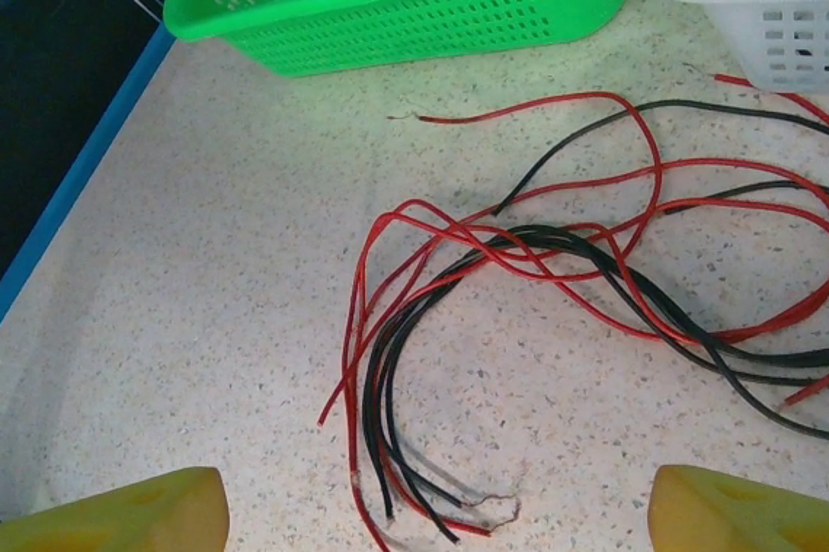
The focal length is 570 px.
Input: To reach the white basket at pixel (806, 23) from the image centre, should the gripper move towards or away from the image's right edge?
Output: Towards.
Input: Is the white basket at pixel (806, 23)'s pixel x-coordinate less than half the image width?
Output: No.
